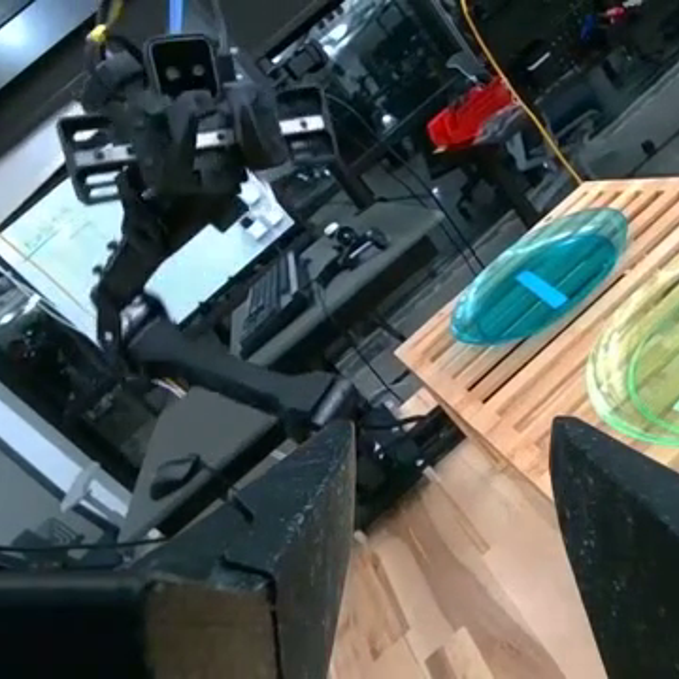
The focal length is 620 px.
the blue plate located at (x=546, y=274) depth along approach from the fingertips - 37.6 cm.
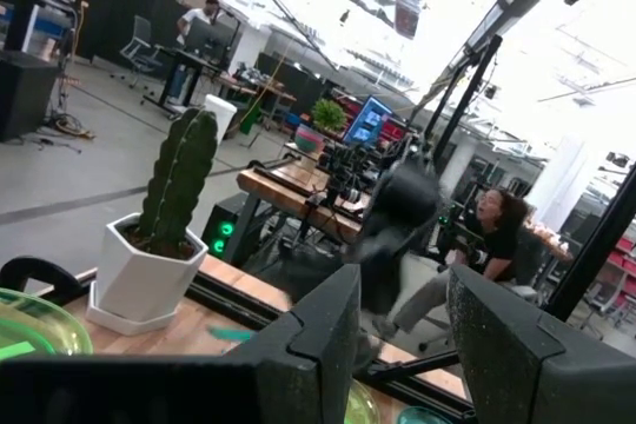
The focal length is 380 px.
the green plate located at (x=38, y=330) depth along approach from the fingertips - 15.4 cm.
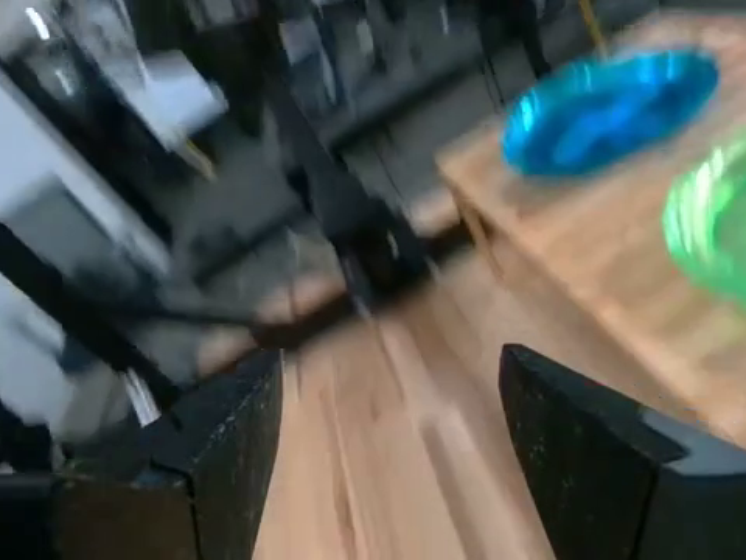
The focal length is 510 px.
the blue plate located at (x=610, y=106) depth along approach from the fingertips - 34.3 cm.
